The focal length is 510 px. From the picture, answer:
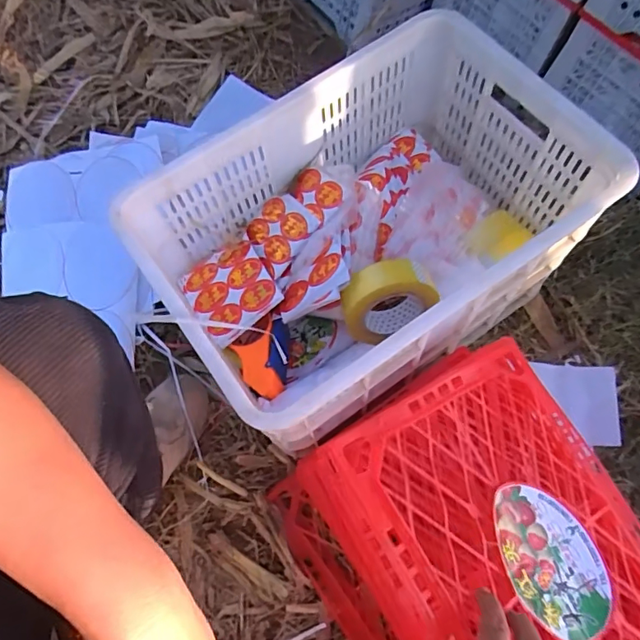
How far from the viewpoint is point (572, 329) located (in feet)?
2.691

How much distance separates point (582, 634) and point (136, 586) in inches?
17.58

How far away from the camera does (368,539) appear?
1.930ft

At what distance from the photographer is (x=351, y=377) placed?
52.1cm

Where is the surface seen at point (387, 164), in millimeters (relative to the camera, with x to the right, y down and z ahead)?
(105, -246, 812)

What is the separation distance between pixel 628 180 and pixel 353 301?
1.099 feet

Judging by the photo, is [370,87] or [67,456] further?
[370,87]

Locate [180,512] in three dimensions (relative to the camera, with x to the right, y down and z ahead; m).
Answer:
(-0.204, 0.281, 0.740)

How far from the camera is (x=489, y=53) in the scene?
67.4cm

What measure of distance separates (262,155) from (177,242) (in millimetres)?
173

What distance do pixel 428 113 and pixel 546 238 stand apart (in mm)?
366

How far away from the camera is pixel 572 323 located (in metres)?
0.824

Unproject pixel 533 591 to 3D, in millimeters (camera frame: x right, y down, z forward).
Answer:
(206, 263, 500)

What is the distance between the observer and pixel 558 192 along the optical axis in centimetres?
69.4

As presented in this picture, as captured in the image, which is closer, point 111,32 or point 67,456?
point 67,456

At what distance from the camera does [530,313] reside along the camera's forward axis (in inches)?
32.71

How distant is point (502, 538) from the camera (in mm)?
508

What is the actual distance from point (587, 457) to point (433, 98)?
559 millimetres

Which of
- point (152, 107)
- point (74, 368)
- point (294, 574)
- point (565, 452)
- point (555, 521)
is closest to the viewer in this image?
point (74, 368)

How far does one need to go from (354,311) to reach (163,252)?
0.963 feet

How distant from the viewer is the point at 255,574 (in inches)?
27.98

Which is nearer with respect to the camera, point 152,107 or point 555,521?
point 555,521

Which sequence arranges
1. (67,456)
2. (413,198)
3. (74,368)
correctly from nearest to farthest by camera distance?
(67,456)
(74,368)
(413,198)
